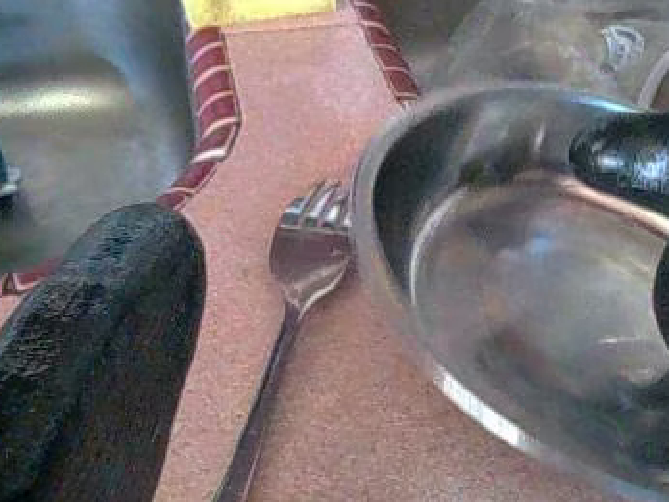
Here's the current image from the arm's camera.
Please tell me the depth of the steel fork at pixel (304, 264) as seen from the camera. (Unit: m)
0.235
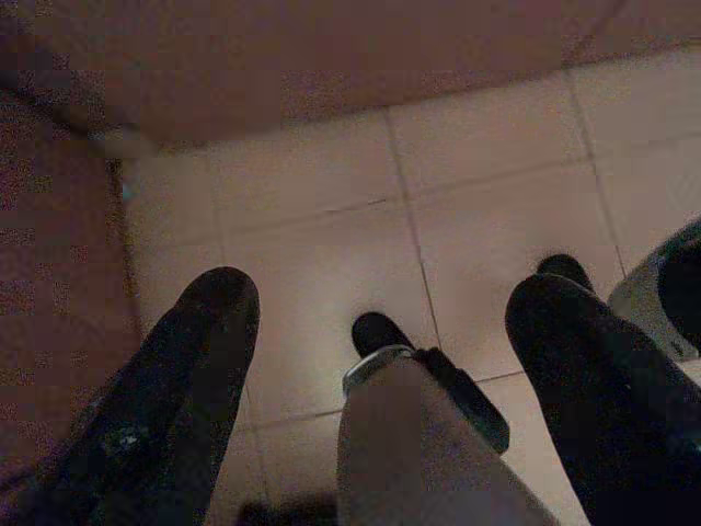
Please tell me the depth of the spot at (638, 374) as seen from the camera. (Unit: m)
0.065
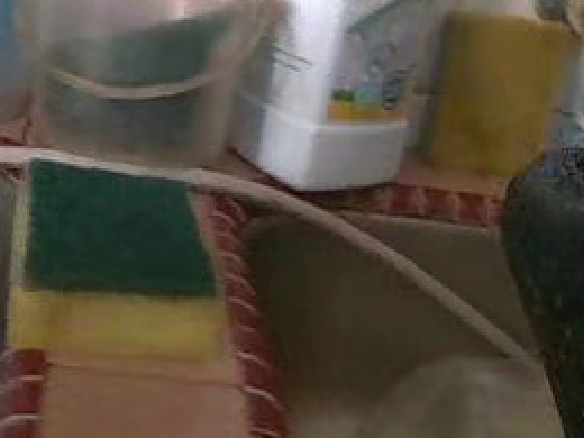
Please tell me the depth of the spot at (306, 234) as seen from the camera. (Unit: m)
0.458
